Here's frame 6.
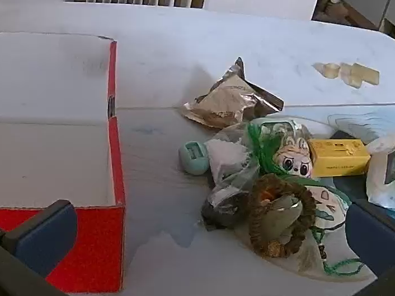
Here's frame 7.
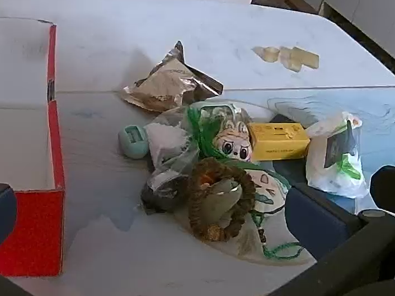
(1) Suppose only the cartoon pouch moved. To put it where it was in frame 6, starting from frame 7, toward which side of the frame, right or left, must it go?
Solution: Right
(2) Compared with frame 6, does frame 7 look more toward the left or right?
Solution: Right
